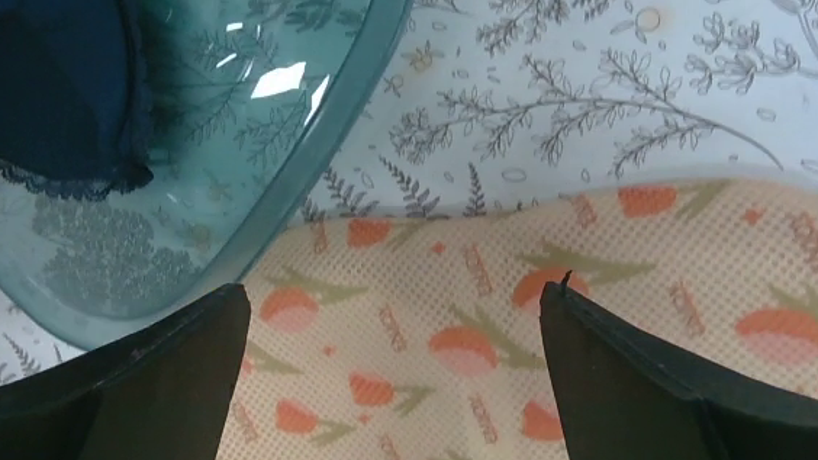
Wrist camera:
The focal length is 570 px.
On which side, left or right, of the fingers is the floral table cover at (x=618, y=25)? right
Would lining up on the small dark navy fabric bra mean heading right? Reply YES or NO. NO
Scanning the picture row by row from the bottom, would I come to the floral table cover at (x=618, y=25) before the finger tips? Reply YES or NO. NO
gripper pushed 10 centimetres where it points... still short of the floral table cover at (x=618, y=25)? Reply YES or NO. YES
